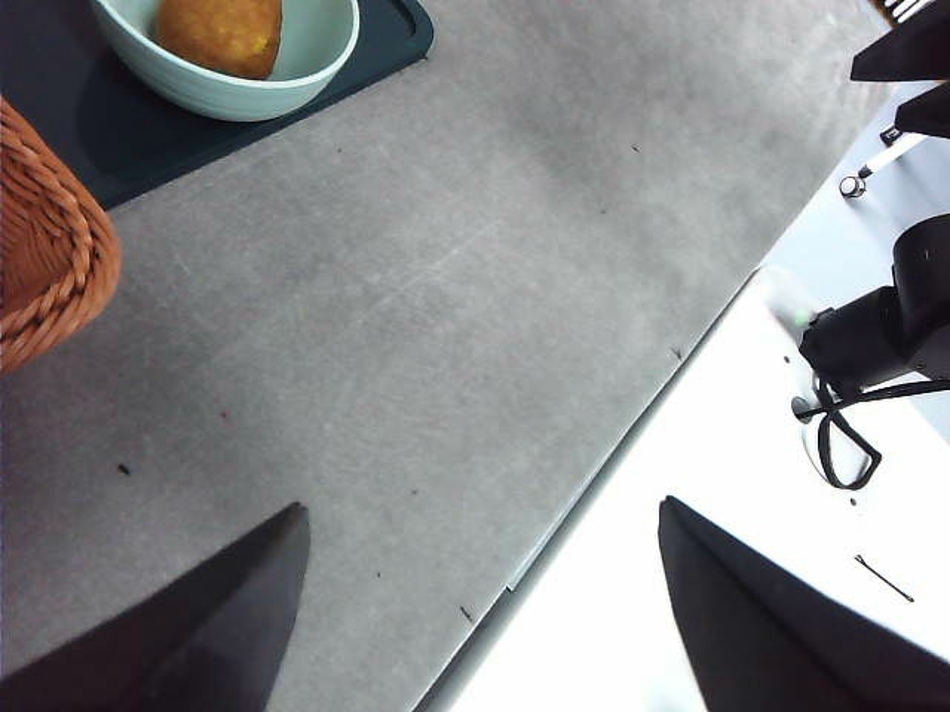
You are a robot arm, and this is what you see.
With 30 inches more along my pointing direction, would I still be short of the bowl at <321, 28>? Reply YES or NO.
NO
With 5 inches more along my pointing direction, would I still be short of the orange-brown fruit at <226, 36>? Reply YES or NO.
YES
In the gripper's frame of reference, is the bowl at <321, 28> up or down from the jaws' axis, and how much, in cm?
The up/down offset of the bowl at <321, 28> from the tool axis, in the gripper's own frame, is 10.7 centimetres up.
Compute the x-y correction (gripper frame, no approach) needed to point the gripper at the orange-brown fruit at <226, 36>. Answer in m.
It's 0.120 metres to the left and 0.100 metres up.
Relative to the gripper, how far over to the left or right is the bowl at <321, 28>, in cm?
Estimate: 8.6 centimetres to the left.
